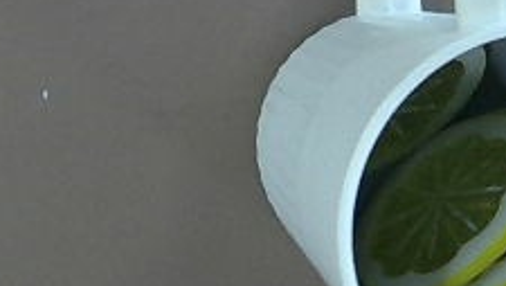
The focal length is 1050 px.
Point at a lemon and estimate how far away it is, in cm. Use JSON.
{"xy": [462, 201], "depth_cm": 27.1}
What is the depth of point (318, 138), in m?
0.245
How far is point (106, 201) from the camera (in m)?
0.305
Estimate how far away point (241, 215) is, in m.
0.309
